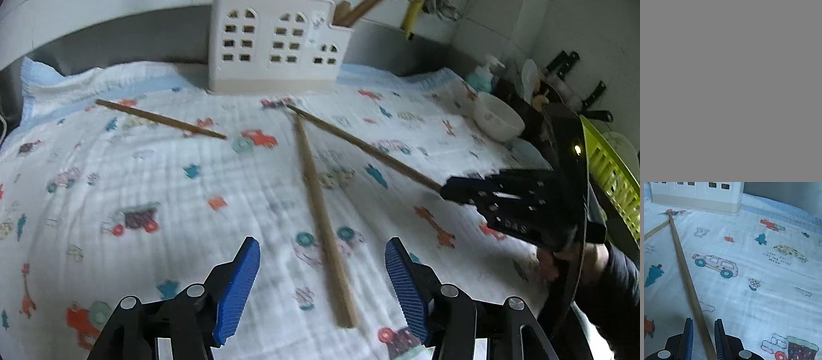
[request] Depth of the spot at pixel (x=781, y=298) from the viewer?
(1) 62.1 centimetres
(2) 16.5 centimetres
(3) 25.7 centimetres
(4) 39.9 centimetres
[reply] 2
[request] How do the spot at pixel (x=753, y=281) and the spot at pixel (x=773, y=318) compare, which is closer to the camera?
(1) the spot at pixel (x=773, y=318)
(2) the spot at pixel (x=753, y=281)
[reply] 1
[request] How far into the scene is the spot at pixel (x=740, y=286), counting from the camera?
(1) 11.9 centimetres
(2) 16.8 centimetres
[reply] 2
[request] For this image, is the camera closer to the spot at pixel (x=797, y=318) or not, when compared with the spot at pixel (x=700, y=342)?
(1) Yes
(2) No
[reply] 2
[request] How far does the camera sit from the spot at pixel (x=700, y=186)?
(1) 16.3 centimetres
(2) 25.7 centimetres
[reply] 2
[request] Between the spot at pixel (x=773, y=318) and the spot at pixel (x=797, y=318), how far is it?
(1) 2.7 centimetres
(2) 1.6 centimetres
[reply] 1
